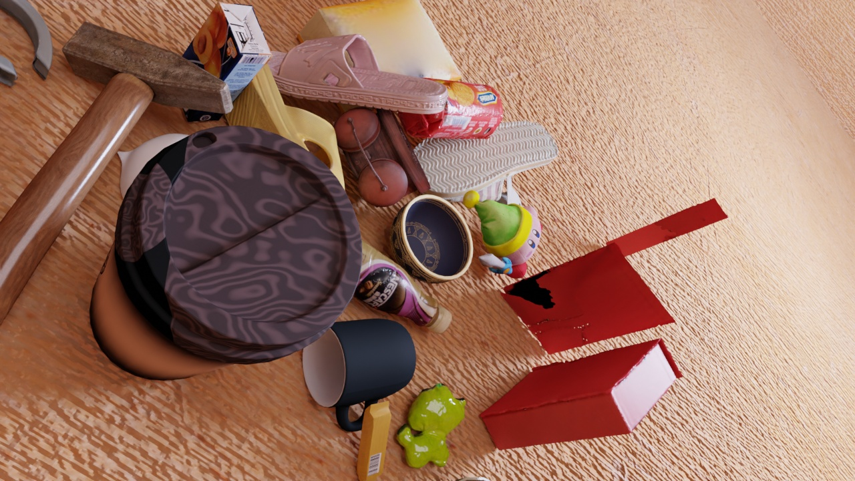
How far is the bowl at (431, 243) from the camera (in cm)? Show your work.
Edges: (431, 194), (431, 283)
Real size parallel to the image plane ~ 11.2 cm
Size in pixels = 283 - 194 = 89 px
Focal length ~ 610 px
Depth = focal length * real size / size in pixels = 610 * 11.2 / 89 = 76.8 cm
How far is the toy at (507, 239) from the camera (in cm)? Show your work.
Edges: (463, 203), (541, 226)
Real size parallel to the image plane ~ 11.2 cm
Size in pixels = sqrt((541 - 463)**2 + (226 - 203)**2) = 81 px
Depth = focal length * real size / size in pixels = 610 * 11.2 / 81 = 84.3 cm
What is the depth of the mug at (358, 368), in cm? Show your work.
Edges: (318, 404), (401, 325)
Real size parallel to the image plane ~ 12.2 cm
Size in pixels = sqrt((401 - 318)**2 + (404 - 325)**2) = 115 px
Depth = focal length * real size / size in pixels = 610 * 12.2 / 115 = 64.7 cm
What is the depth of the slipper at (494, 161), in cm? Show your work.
Edges: (425, 176), (557, 146)
Real size parallel to the image plane ~ 20.0 cm
Size in pixels = sqrt((557 - 425)**2 + (176 - 146)**2) = 135 px
Depth = focal length * real size / size in pixels = 610 * 20.0 / 135 = 90.4 cm
